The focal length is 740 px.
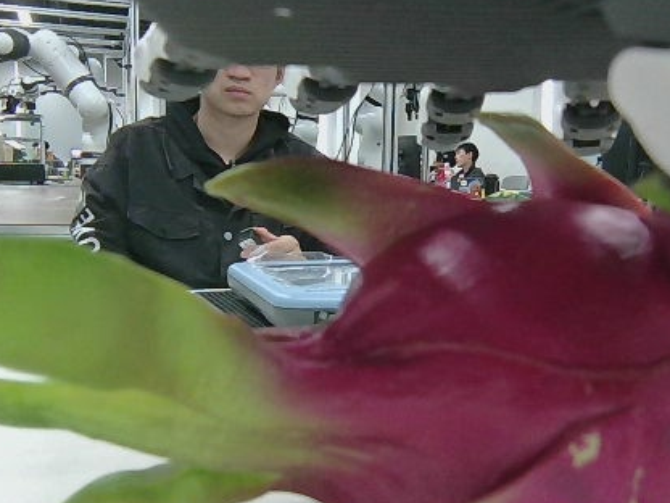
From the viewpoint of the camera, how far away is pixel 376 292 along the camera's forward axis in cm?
12.5

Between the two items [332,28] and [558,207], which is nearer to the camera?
[332,28]

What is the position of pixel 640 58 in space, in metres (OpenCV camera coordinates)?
(0.035, -0.022, 0.083)

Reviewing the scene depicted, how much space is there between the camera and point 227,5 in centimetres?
10.0

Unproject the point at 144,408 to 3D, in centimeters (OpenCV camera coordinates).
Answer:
(-3.0, 2.5, 12.1)

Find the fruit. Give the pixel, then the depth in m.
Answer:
(538,410), 0.123 m

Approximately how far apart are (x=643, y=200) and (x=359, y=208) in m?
0.061

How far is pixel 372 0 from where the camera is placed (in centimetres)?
9.3

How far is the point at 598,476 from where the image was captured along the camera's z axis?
0.120m

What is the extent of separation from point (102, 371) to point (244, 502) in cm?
5.0

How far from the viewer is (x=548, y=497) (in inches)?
4.76

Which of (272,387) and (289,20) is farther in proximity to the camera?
(272,387)

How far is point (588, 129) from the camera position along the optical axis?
0.179m

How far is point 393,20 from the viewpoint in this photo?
3.81 inches

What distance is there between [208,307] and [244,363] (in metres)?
0.012

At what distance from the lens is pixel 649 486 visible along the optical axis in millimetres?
122

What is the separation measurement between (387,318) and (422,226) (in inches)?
0.70

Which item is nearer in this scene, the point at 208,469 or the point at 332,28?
the point at 332,28
